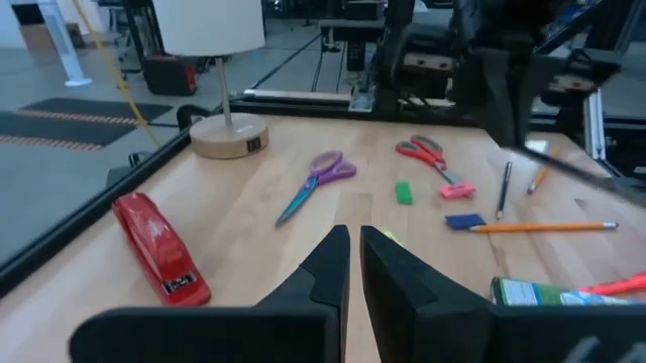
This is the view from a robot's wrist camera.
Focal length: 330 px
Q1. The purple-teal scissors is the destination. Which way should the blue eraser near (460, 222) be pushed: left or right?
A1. left

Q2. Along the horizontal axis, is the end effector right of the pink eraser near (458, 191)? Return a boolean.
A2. false

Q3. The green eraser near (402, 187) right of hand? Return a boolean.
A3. true

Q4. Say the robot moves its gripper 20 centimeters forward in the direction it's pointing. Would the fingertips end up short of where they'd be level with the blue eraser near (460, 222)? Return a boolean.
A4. true

